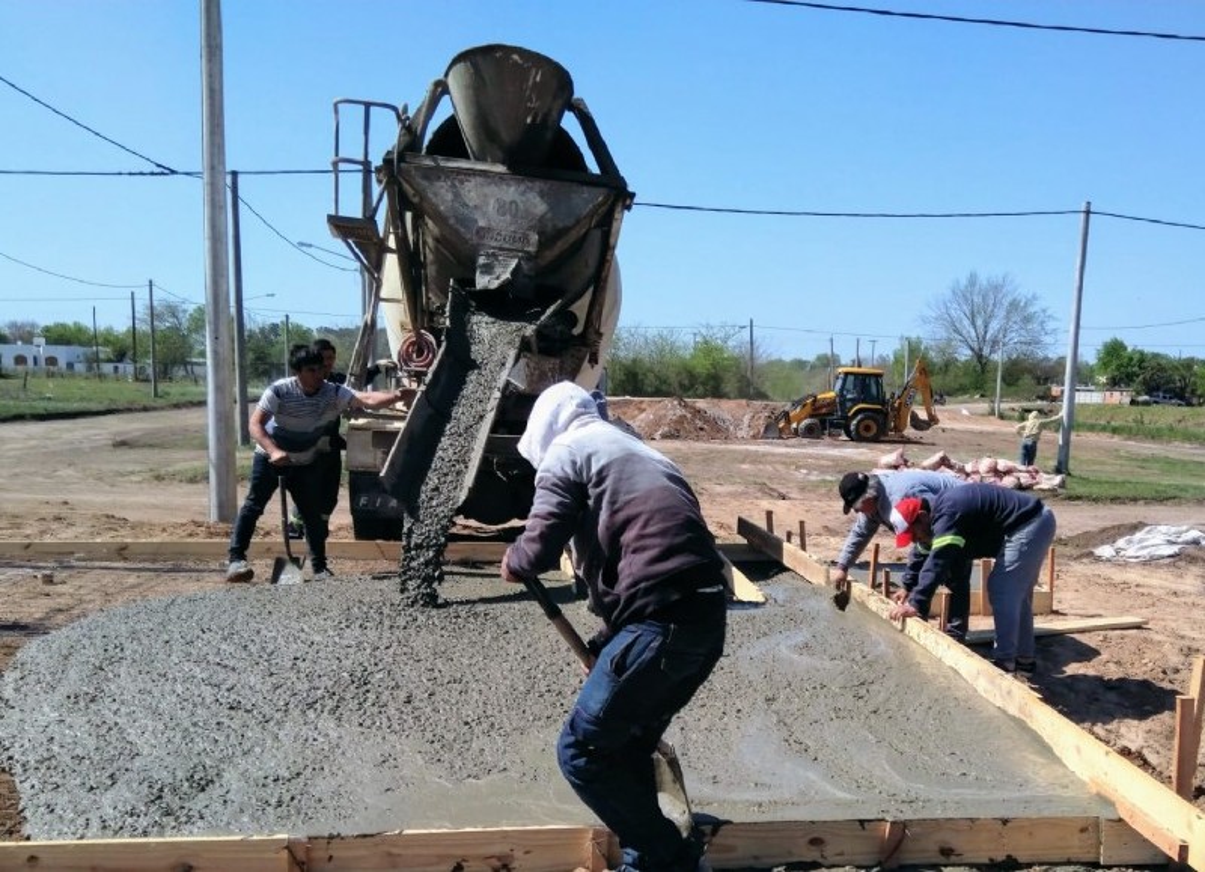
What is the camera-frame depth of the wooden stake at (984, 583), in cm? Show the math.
Opposite edges: (985, 558), (985, 615)
Real span parallel to the image plane: about 37.5 cm
Span in pixels = 615 - 558 = 57 px
Focal length: about 960 px
Depth = focal length * real span / span in pixels = 960 * 37.5 / 57 = 631.6 cm
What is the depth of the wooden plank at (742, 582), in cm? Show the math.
Opposite edges: (720, 556), (766, 600)
Real span parallel to the image plane: about 37.3 cm
Span in pixels = sqrt((766 - 720)^2 + (600 - 556)^2) = 64 px
Depth = focal length * real span / span in pixels = 960 * 37.3 / 64 = 559.5 cm
